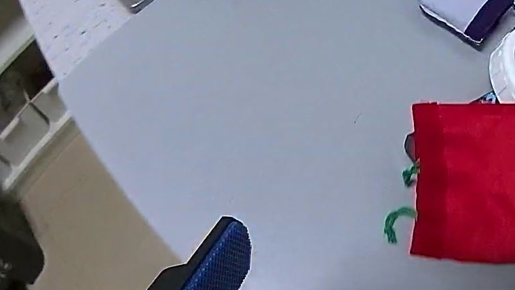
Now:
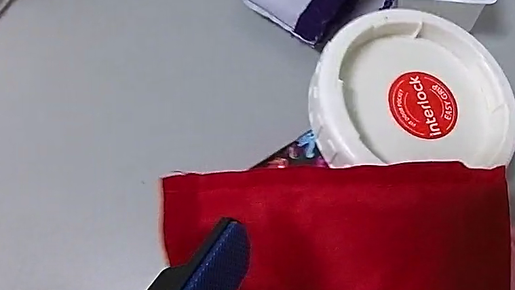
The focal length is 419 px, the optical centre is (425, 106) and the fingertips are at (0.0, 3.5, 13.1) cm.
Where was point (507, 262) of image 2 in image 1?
out of view
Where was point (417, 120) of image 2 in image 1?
out of view
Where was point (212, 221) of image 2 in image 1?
[450, 131]
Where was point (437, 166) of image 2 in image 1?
out of view
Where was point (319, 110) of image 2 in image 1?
[505, 76]
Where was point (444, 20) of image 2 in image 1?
out of view
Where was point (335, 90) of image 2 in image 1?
[514, 66]
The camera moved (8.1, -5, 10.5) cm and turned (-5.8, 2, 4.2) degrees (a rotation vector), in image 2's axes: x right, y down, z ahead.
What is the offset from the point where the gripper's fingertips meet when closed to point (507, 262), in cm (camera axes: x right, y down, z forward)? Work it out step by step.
Match in image 1: out of view, so can't triangulate
Depth ≈ 12.5 cm
Right of the camera ≈ 2.6 cm
Down from the camera ≈ 5.0 cm
Offset = (right, down, depth) − fingertips = (2.6, 5.0, 12.5) − (0.0, 3.5, 13.1) = (2.6, 1.5, -0.6) cm
Would closing now pinch that exact spot? maybe
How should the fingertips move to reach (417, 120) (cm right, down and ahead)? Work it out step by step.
Match in image 1: out of view, so can't triangulate
Depth ≈ 18.1 cm
Right of the camera = (x − centre x) × depth / focal length = (417 − 425) × 18.1 / 419 = -0.3 cm
Down from the camera = (y − centre y) × depth / focal length = (120 − 106) × 18.1 / 419 = 0.6 cm
Offset = (right, down, depth) − fingertips = (-0.3, 0.6, 18.1) − (0.0, 3.5, 13.1) = (-0.3, -2.9, 5.0) cm
Would closing now pinch that exact spot? no
